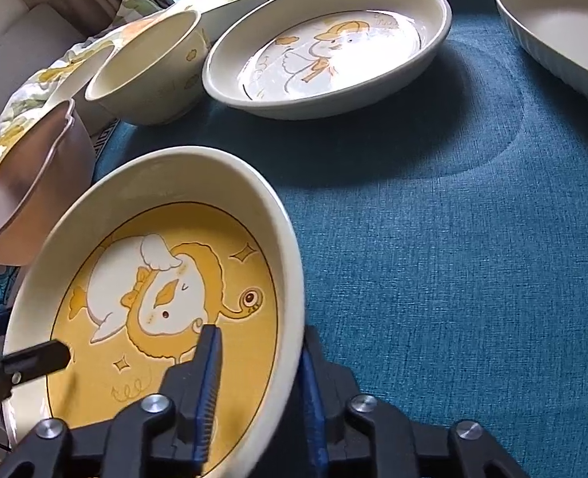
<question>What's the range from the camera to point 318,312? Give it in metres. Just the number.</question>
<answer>0.140</answer>
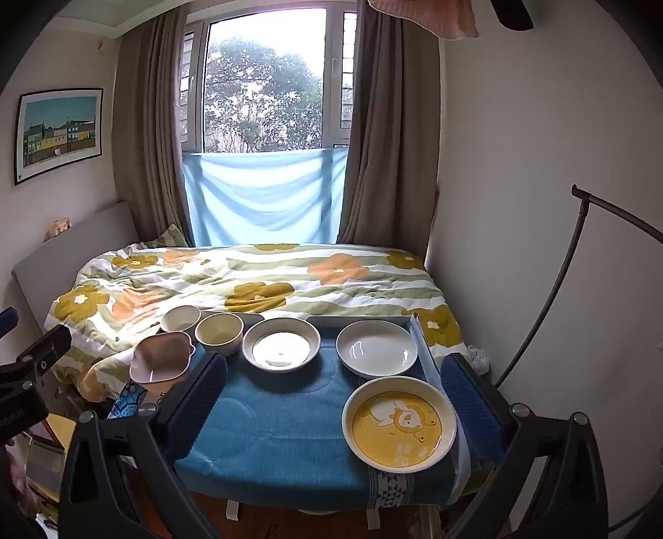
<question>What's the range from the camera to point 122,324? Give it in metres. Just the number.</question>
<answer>0.807</answer>
